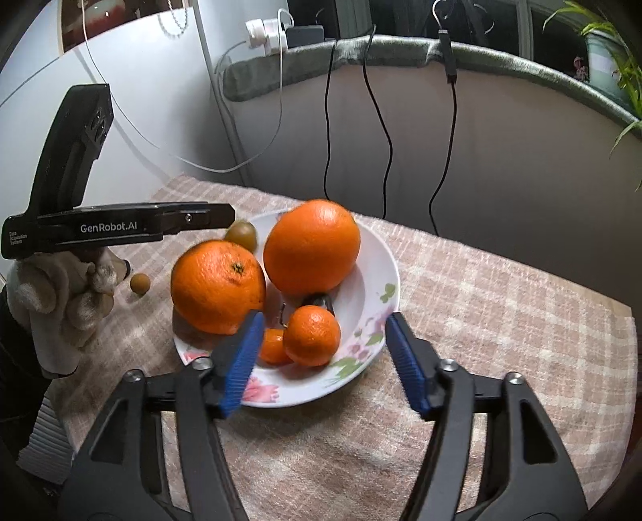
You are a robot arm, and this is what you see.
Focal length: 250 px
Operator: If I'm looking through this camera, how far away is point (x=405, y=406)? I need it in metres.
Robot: 0.132 meters
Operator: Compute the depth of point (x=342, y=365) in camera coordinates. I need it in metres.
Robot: 0.134 meters
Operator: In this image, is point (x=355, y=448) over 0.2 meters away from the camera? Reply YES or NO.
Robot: NO
